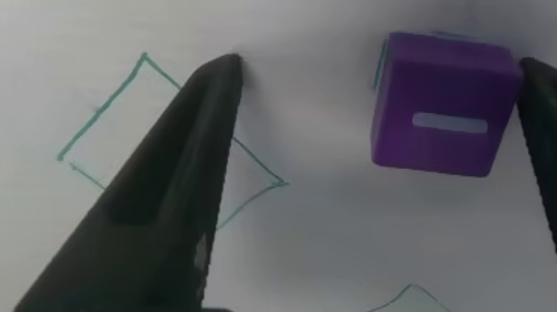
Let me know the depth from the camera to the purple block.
108mm
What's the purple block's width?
30mm
